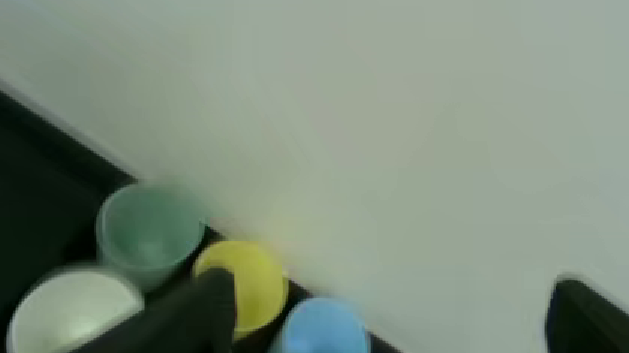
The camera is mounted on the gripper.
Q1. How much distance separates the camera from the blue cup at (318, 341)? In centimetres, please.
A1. About 41.1cm.

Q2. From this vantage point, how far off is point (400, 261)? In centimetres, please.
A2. About 38.7cm.

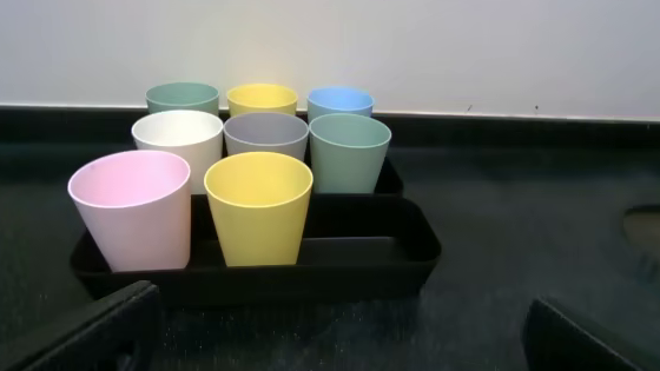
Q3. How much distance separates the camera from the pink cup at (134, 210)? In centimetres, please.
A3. About 23.3cm.

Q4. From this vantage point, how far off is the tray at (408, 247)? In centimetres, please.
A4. About 34.1cm.

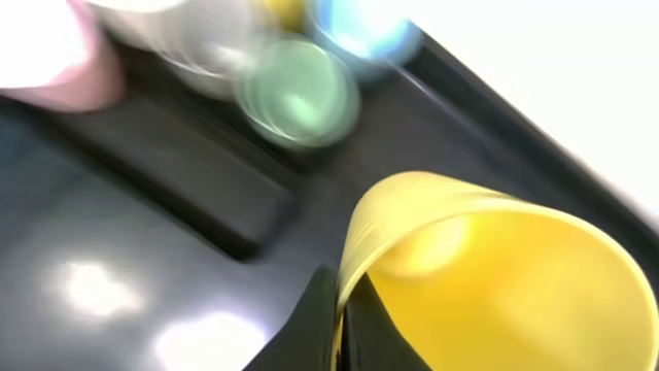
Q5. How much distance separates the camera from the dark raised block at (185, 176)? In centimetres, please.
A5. About 30.2cm.

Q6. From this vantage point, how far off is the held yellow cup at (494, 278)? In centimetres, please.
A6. About 12.2cm.

